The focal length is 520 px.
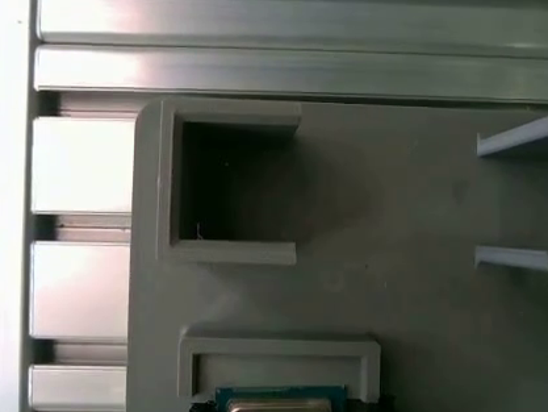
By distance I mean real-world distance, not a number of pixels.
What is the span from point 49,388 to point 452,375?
0.420ft

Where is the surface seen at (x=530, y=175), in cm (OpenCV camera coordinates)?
(8.1, -1.0, 16.6)

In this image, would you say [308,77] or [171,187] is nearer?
[171,187]

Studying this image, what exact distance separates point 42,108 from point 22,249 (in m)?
0.046

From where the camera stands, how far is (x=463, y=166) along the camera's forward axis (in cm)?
16.5

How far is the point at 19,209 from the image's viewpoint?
0.163 metres

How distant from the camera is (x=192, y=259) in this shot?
0.121 meters

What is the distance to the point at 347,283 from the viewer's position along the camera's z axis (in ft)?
0.528

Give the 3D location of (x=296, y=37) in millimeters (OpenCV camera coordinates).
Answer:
(7, -54, 169)

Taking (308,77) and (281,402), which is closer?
(281,402)

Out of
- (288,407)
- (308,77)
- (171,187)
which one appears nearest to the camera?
(171,187)

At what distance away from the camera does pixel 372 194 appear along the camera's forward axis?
0.533ft

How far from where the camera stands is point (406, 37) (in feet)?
0.562

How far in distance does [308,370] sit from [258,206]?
0.167 ft

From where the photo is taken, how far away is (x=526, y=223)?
165 millimetres

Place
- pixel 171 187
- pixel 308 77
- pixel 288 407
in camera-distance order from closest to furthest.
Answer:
pixel 171 187 → pixel 288 407 → pixel 308 77

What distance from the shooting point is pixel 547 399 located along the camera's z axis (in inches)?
6.47

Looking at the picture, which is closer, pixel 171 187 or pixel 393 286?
pixel 171 187

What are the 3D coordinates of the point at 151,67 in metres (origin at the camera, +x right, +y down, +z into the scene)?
(-0.039, -0.044, 0.166)

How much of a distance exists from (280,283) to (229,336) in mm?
22

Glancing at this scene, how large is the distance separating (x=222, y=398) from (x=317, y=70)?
10.5 cm

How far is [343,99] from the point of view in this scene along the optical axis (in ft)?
0.558

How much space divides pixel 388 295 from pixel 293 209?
0.130 feet
